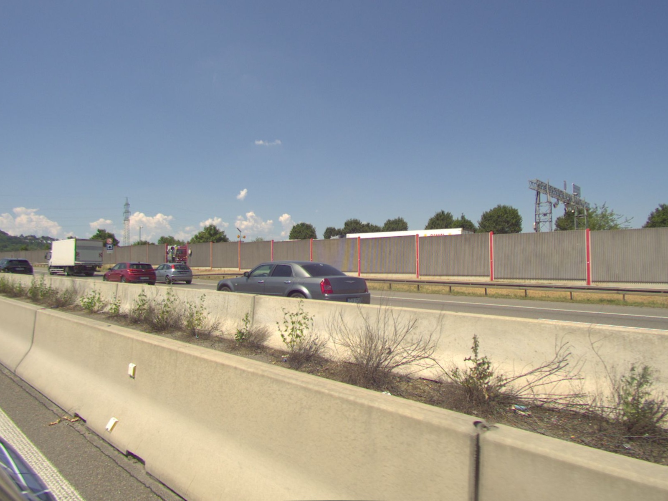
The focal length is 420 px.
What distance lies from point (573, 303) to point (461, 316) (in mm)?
9002

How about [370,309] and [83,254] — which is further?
[83,254]

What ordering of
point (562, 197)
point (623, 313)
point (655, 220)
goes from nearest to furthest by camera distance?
point (623, 313)
point (562, 197)
point (655, 220)

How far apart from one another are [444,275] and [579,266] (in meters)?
9.10

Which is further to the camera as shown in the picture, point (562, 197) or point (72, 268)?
point (72, 268)

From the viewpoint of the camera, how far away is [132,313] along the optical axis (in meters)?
10.2

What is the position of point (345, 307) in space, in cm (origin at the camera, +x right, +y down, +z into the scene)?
(25, 120, 892)

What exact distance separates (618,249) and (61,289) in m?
28.0

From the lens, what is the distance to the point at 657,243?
23.2 m

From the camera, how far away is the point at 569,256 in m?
26.1

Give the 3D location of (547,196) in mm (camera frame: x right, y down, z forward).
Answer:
(14514, -3530, 28063)

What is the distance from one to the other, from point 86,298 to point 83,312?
0.68 meters

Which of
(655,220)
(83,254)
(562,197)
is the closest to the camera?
(562,197)

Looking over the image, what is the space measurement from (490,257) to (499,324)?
66.9 ft

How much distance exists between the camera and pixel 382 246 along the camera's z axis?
1400 inches

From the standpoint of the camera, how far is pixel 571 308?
15.8m

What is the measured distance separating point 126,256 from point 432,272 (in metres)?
56.7

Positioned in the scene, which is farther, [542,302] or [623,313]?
[542,302]

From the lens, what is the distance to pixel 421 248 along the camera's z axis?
3308cm

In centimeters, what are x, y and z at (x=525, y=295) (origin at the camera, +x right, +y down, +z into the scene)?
(937, 213, 2024)

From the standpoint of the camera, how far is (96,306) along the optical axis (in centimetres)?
1156

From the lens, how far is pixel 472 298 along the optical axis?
21.0 metres

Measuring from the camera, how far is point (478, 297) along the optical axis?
833 inches
